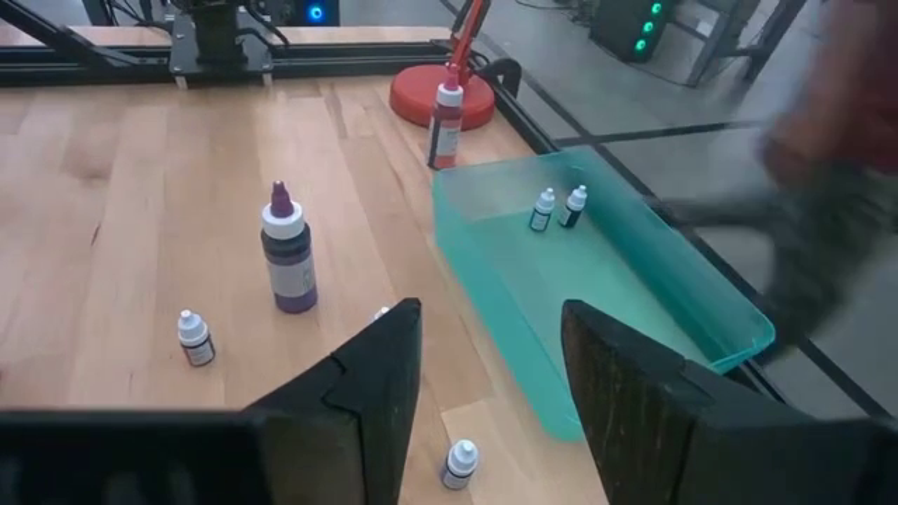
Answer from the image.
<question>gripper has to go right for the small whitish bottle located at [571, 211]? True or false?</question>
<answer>True.</answer>
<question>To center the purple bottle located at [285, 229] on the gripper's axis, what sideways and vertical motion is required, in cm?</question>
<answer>left by 12.2, down by 4.0</answer>
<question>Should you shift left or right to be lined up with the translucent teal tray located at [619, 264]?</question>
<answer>right</answer>
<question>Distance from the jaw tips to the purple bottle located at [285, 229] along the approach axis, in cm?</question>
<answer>20.3</answer>
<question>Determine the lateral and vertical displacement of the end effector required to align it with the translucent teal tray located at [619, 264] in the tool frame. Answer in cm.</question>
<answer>right by 16.3, down by 11.9</answer>
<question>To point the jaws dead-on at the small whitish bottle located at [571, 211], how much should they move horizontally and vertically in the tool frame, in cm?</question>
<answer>right by 11.9, down by 7.3</answer>
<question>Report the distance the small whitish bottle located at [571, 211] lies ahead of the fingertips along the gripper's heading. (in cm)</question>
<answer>36.7</answer>
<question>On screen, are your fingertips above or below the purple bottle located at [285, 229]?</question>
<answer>Below.</answer>
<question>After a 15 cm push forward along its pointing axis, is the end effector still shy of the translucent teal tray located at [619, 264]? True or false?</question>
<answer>True.</answer>
